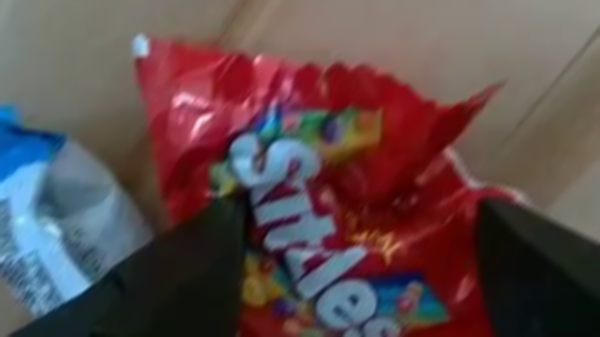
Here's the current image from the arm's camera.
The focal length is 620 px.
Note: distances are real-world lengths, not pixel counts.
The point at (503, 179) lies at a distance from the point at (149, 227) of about 7.0 centimetres.
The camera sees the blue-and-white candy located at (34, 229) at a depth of 10.4 centimetres.
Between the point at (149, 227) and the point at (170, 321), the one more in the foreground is the point at (170, 321).
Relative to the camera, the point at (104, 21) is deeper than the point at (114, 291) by 3.6 centimetres.
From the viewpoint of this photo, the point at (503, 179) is 12.3 centimetres away.
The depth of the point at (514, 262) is 9.0 centimetres.
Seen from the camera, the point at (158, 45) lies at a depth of 9.6 centimetres.
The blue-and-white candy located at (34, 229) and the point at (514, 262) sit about 7.6 centimetres from each other.
